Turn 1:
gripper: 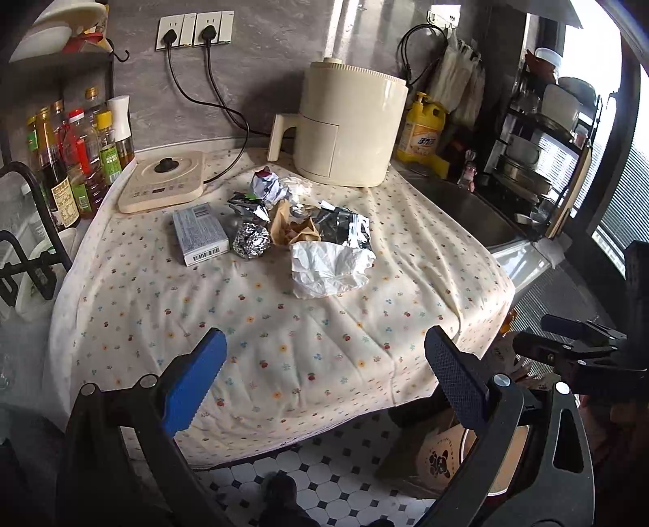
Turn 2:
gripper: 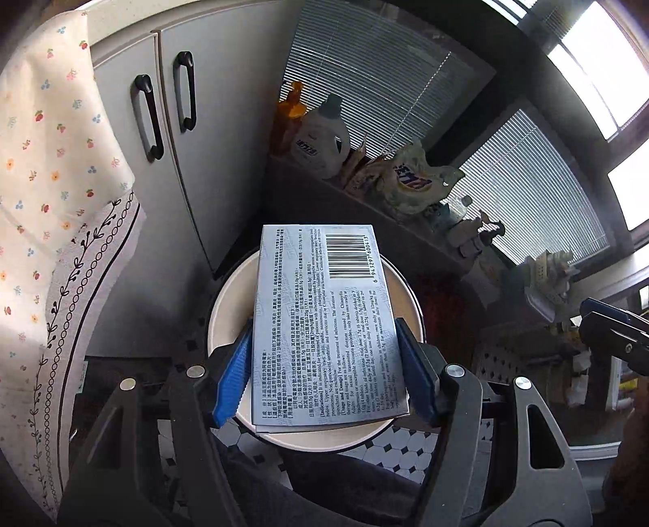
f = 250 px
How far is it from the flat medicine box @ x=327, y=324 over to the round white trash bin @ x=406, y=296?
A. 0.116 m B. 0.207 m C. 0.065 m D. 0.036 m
B
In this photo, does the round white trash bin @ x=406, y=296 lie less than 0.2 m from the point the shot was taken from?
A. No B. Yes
A
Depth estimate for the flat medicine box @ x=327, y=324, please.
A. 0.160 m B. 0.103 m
B
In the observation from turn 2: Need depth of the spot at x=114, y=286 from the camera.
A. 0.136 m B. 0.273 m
B
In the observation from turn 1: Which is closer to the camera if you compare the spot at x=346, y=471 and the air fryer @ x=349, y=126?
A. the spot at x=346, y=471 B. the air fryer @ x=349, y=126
B
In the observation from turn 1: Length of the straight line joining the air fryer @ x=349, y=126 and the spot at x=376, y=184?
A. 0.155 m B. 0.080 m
A
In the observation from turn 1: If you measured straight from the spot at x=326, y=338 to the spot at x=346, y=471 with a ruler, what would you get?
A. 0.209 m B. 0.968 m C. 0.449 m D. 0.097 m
B
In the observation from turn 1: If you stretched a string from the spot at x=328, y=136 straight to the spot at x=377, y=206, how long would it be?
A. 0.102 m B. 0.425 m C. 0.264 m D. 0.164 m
D
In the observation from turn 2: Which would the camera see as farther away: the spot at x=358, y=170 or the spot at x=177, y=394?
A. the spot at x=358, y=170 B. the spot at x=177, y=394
A
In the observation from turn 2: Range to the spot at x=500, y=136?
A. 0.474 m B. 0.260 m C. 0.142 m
A
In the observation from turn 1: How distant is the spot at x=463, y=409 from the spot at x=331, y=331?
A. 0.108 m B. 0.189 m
B
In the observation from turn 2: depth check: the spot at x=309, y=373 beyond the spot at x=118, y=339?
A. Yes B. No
B
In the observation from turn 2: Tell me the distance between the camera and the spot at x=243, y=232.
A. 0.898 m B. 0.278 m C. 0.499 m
A
